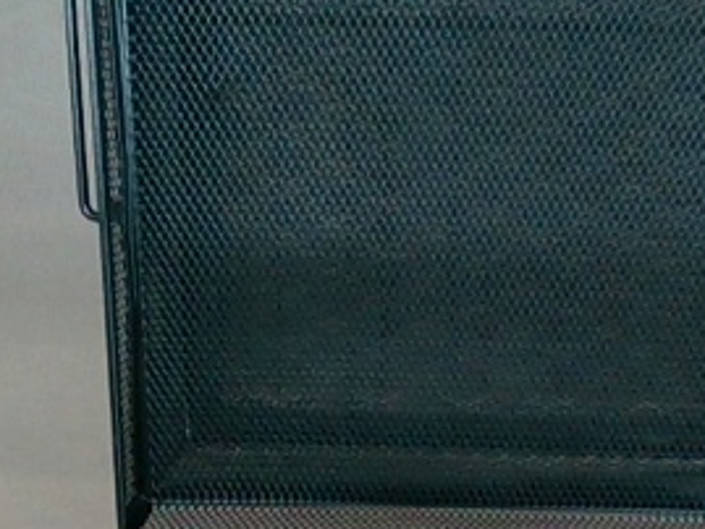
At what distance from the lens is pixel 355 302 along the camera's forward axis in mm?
471

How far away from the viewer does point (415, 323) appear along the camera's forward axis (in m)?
0.471

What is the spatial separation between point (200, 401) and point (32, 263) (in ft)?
0.387

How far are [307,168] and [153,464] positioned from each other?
6.33 inches

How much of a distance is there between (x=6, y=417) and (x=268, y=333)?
0.446 ft

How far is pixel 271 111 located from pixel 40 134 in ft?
0.345

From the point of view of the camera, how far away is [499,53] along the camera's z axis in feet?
1.479

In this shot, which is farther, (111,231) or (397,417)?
(397,417)

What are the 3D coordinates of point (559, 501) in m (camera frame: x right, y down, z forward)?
(0.073, 0.084, 0.350)

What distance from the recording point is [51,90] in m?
0.470

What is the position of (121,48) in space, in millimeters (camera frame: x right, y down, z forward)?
(-73, -67, 337)

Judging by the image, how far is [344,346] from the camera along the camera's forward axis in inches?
18.69

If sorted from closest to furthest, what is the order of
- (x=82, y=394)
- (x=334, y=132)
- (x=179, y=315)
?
(x=179, y=315) < (x=334, y=132) < (x=82, y=394)

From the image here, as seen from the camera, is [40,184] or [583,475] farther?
[40,184]

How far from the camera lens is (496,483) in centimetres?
36.2

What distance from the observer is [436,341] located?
472 millimetres

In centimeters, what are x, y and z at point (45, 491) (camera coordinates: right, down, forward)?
(-15.1, 11.2, 49.9)

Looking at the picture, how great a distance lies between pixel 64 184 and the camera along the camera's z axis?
47.6 centimetres

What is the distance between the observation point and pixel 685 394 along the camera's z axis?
1.539 feet

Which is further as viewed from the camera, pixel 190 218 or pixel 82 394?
pixel 82 394

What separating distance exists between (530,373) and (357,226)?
0.106 m

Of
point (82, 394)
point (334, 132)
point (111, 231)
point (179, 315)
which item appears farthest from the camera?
point (82, 394)

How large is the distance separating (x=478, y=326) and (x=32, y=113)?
22.2 centimetres
